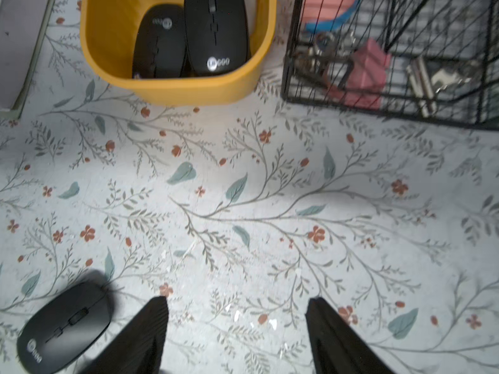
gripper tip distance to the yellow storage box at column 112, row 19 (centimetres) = 26.5
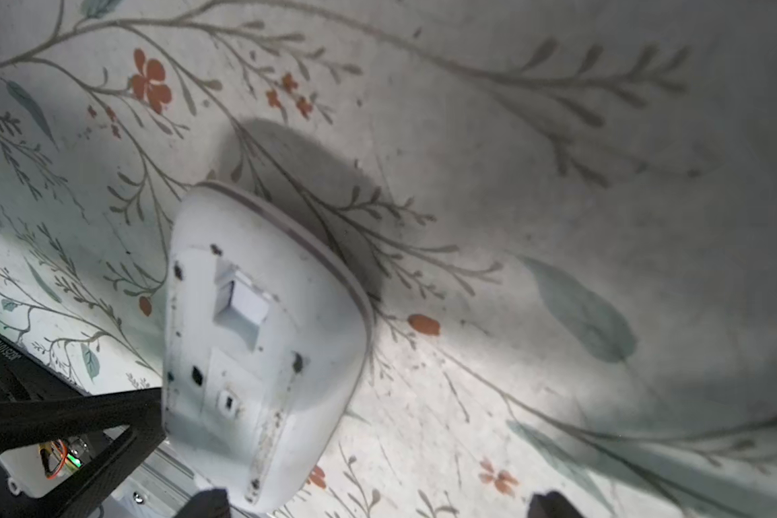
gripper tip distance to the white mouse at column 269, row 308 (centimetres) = 4.8
